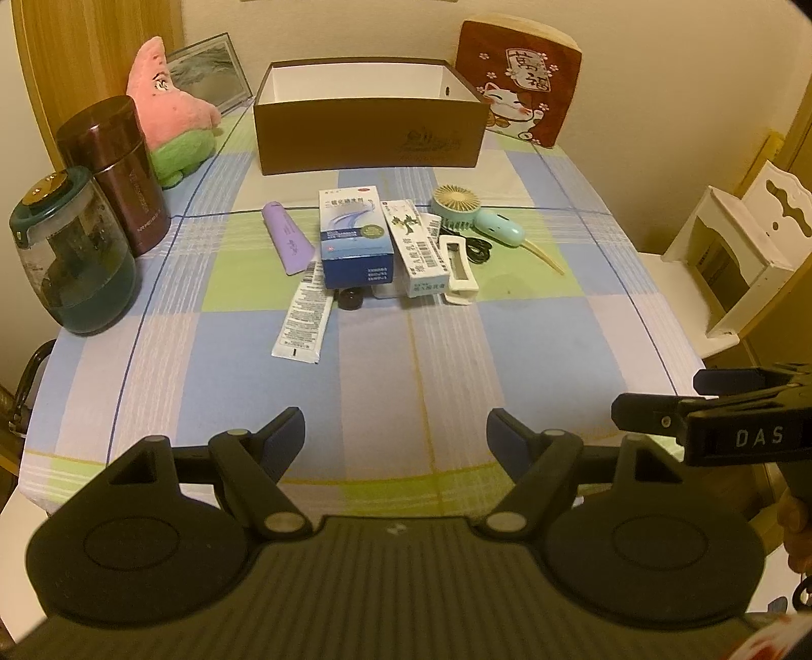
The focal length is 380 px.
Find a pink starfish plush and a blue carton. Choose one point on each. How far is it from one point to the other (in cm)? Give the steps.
Pink starfish plush: pixel (178, 122), depth: about 43.0 cm
Blue carton: pixel (356, 241), depth: about 34.1 cm
Offset in the image plane: about 35.7 cm
Depth offset = 43.0 - 34.1 = 8.9 cm
Total distance = sqrt(offset in the image plane^2 + depth offset^2) = sqrt(35.7^2 + 8.9^2) = 36.8 cm
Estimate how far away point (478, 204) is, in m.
0.469
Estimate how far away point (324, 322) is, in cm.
36.4
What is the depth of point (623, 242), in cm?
51.3
